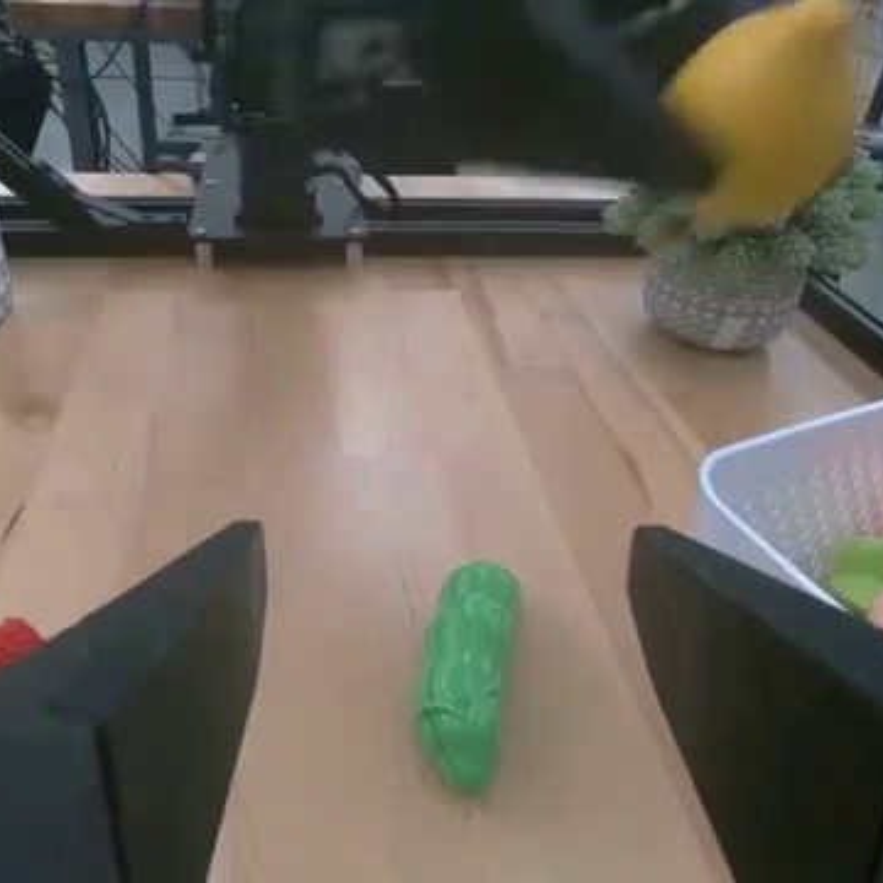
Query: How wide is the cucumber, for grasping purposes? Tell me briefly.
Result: Close to 2.7 centimeters.
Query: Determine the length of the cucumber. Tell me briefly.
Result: Roughly 8.1 centimeters.
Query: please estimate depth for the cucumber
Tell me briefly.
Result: About 25.1 centimeters.
